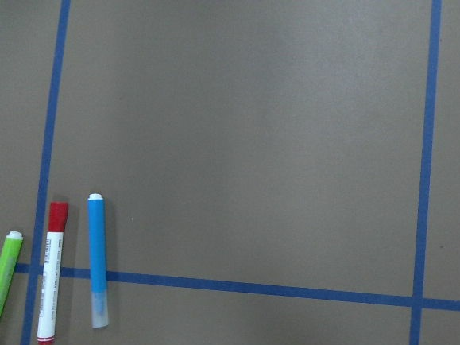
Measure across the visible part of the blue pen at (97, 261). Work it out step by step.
Physical span: about 13.4 cm
Endpoints: (95, 193), (100, 326)
Apparent span = sqrt((100 - 95)^2 + (326 - 193)^2) = 133 px
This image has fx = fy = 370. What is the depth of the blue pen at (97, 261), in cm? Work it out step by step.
Distance from the camera = focal length * physical span / apparent span = 370 * 13.4 / 133 = 37.3 cm
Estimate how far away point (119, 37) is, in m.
0.396
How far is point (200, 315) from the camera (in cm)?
37.3
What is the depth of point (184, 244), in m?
0.378
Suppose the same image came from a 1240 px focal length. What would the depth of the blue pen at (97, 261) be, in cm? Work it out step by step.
Distance from the camera = focal length * physical span / apparent span = 1240 * 13.4 / 133 = 124.9 cm
